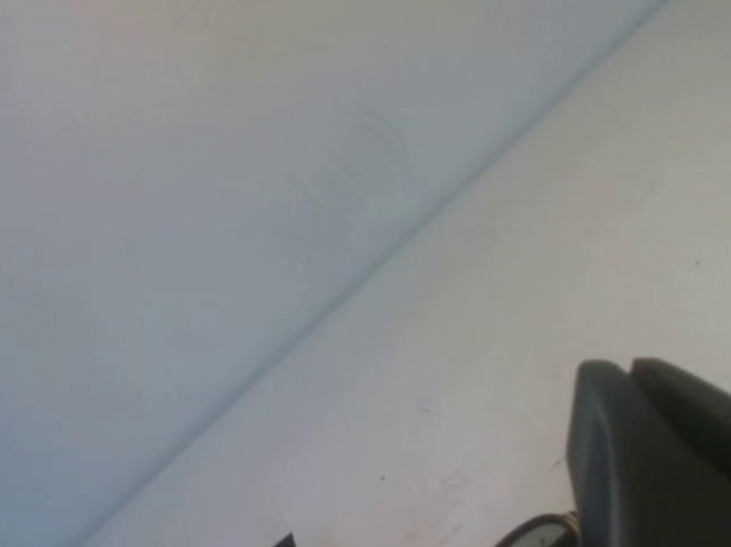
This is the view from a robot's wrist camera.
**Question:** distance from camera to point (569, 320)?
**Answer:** 0.523 meters.

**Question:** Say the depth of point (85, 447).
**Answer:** 0.888 meters.

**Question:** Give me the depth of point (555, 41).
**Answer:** 0.804 meters.

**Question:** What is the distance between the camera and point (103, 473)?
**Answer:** 0.910 meters.

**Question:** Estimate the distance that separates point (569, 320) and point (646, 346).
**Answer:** 0.084 meters.

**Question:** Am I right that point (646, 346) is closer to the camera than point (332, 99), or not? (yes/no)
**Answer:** Yes.

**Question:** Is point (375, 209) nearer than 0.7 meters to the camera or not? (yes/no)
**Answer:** No.

